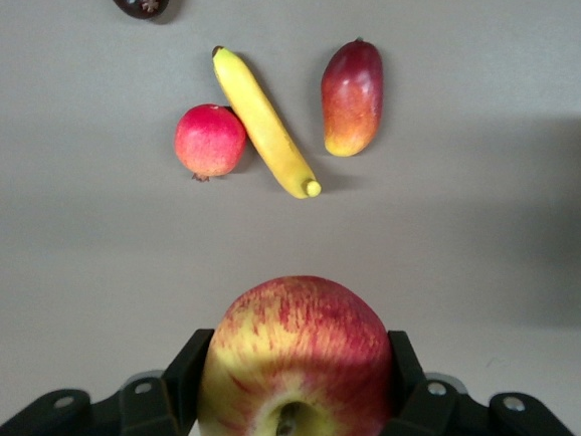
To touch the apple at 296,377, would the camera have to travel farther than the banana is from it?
no

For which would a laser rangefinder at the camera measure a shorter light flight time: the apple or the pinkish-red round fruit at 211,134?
the apple

